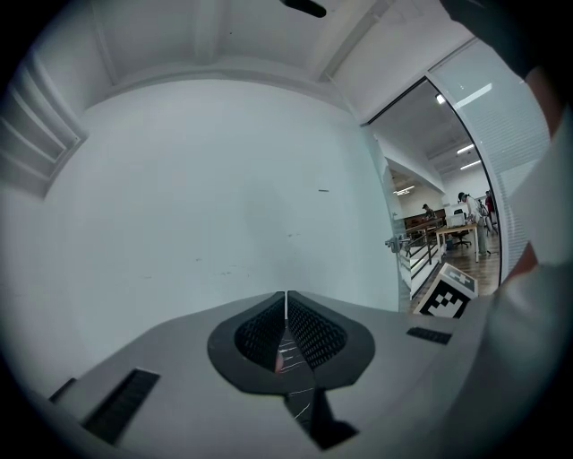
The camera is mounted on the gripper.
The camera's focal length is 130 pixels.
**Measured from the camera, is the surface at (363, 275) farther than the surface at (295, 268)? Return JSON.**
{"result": true}

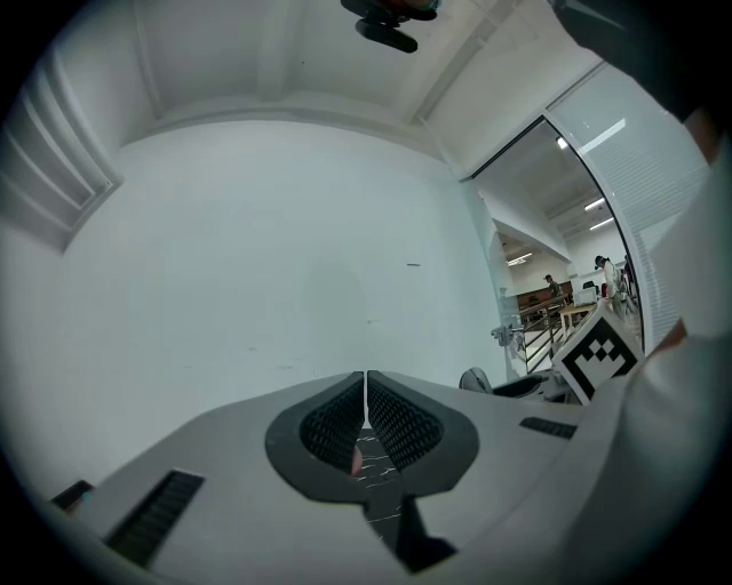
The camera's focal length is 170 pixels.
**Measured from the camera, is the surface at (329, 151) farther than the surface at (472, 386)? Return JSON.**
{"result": true}

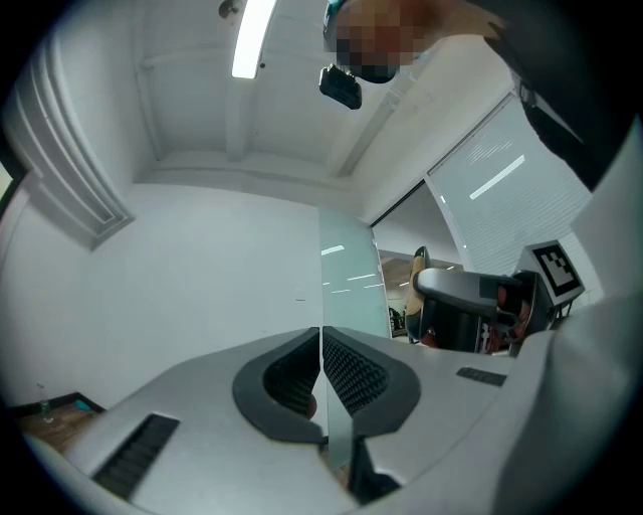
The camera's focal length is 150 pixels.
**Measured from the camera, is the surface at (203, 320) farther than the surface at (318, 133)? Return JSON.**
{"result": false}

